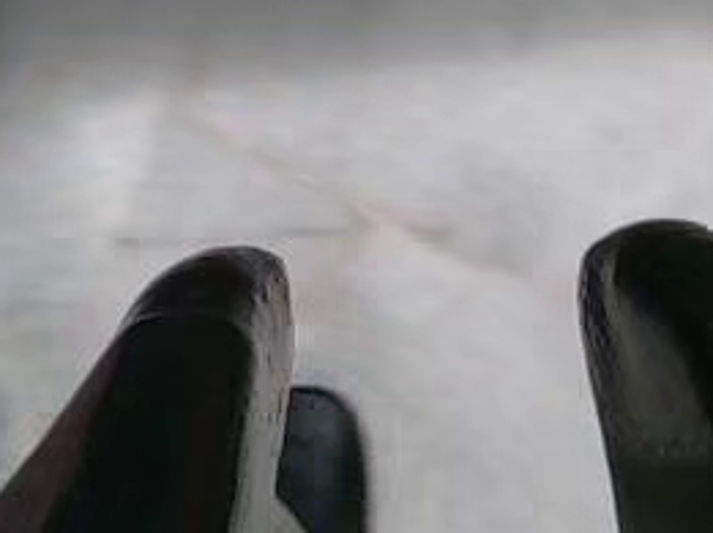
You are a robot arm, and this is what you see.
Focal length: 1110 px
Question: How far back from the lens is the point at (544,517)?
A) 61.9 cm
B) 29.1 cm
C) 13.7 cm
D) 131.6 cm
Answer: A

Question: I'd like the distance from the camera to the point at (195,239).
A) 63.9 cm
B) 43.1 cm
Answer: A

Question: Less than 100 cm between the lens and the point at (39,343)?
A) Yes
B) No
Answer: A

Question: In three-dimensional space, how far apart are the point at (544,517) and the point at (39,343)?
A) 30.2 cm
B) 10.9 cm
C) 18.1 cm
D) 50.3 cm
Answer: A

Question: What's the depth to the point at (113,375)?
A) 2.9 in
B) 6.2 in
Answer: A

